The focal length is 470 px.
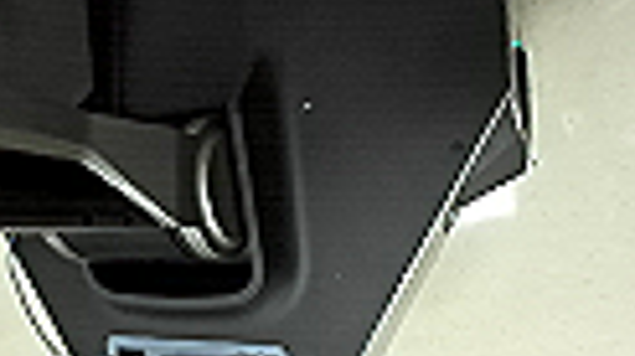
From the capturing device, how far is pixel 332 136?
0.398m

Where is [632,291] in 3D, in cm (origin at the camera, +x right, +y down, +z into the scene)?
(42.7, 15.4, 62.4)

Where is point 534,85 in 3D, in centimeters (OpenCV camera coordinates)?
(28.8, -12.4, 61.7)

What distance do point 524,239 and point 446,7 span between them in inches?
16.20

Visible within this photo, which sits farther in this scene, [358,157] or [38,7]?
[38,7]

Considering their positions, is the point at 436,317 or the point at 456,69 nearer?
the point at 456,69

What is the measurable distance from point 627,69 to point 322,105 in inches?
16.82

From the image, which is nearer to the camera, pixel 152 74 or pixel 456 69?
pixel 456 69

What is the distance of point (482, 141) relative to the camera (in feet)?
1.187

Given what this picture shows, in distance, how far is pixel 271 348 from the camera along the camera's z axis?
0.432 m

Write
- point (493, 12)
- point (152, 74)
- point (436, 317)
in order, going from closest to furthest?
point (493, 12)
point (152, 74)
point (436, 317)

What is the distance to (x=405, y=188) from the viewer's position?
38.0cm

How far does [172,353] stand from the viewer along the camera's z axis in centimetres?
48.5

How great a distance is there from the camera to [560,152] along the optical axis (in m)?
0.622

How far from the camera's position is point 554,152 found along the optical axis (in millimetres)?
624

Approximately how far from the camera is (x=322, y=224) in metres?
0.405

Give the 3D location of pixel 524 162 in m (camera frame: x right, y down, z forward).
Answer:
(0.193, -0.014, 0.434)

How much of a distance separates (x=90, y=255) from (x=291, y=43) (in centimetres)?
27.1

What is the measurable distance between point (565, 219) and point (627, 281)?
0.377 ft

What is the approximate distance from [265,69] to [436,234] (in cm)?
20.8

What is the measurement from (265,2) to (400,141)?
17.4 centimetres

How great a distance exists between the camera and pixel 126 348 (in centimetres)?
51.4

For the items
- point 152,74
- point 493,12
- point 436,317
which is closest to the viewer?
point 493,12
